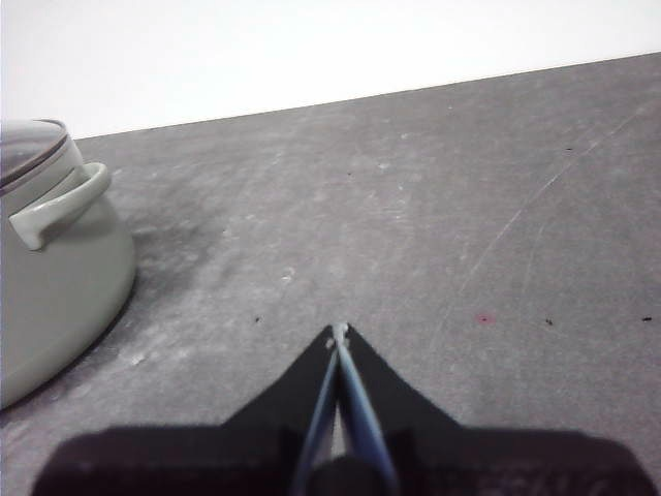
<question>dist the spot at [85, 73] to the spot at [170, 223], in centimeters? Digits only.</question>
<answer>51.2</answer>
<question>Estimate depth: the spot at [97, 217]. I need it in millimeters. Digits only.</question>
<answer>335</answer>
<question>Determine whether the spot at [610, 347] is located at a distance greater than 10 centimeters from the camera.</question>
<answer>Yes.</answer>
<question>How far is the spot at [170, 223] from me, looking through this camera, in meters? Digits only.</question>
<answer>0.504</answer>
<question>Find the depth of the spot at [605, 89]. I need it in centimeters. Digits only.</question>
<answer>57.2</answer>
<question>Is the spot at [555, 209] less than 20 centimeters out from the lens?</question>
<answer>No.</answer>
